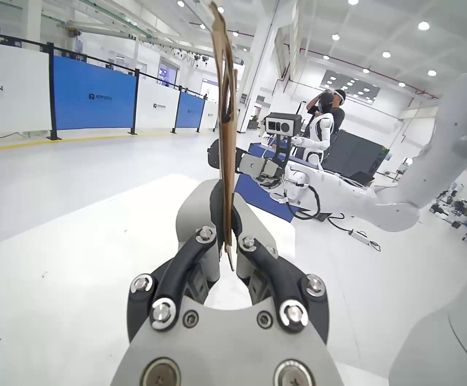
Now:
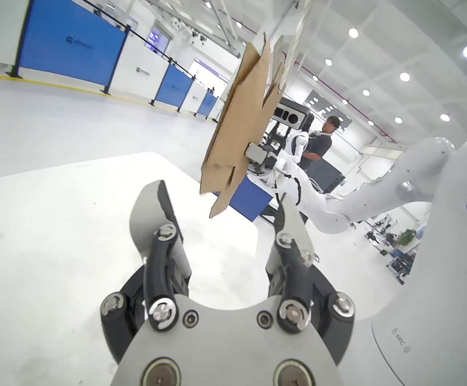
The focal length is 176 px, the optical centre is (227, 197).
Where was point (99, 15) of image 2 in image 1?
[111, 68]
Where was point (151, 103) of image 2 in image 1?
[172, 132]
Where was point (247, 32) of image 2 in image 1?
[244, 38]
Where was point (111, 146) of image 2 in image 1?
[145, 177]
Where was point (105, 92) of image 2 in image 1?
[132, 133]
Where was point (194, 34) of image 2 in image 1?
[196, 58]
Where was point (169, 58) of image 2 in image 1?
[179, 87]
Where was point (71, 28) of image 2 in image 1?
[91, 86]
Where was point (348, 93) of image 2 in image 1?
[368, 61]
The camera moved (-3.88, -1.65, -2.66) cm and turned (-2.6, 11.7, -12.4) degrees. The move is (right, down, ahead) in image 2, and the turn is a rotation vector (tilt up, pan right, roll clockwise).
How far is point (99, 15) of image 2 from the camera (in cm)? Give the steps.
Same point in image 1: (111, 68)
Lens distortion: too large to triangulate
Depth by eye ≈ 224.2 cm
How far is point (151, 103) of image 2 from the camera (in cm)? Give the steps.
Same point in image 1: (172, 132)
Lens distortion: small
Without the rotation = (172, 132) rotated by (2.6, -11.7, 12.4) degrees = (146, 101)
Shift in x = 146 - 151 = -5 px, too small to triangulate
Depth by eye ≈ 416.7 cm
